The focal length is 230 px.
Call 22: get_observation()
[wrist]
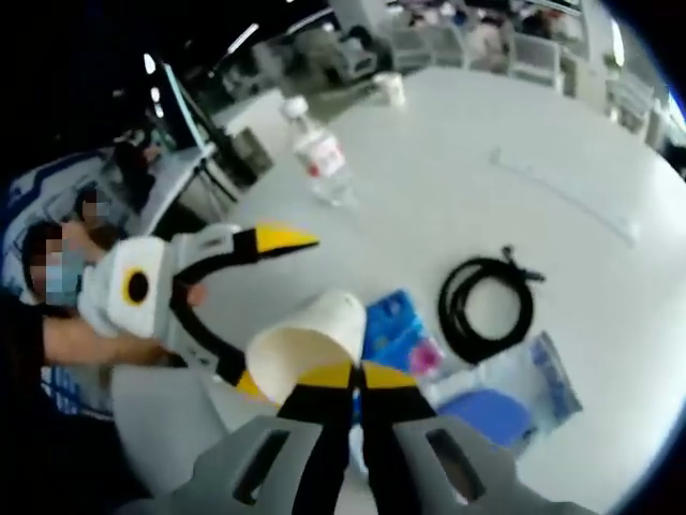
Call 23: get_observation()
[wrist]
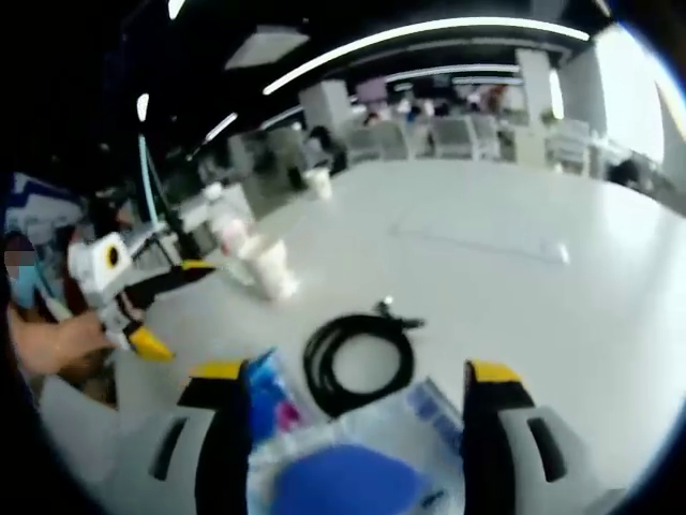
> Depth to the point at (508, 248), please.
11.0 in
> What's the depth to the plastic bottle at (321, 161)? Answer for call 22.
10.7 in
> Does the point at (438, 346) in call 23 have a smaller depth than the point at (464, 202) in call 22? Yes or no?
yes
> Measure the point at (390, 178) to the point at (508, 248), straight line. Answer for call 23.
18.7 in
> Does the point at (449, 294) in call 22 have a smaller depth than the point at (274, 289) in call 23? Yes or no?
yes
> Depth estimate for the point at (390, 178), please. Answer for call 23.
26.5 in
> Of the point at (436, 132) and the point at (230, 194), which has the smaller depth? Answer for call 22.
the point at (436, 132)
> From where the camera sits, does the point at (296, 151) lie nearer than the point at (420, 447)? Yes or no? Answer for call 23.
no
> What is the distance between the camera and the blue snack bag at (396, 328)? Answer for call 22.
7.7 in
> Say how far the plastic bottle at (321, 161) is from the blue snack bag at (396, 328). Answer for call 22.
8.6 in
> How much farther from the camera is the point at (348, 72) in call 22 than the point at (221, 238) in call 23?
72.0 in
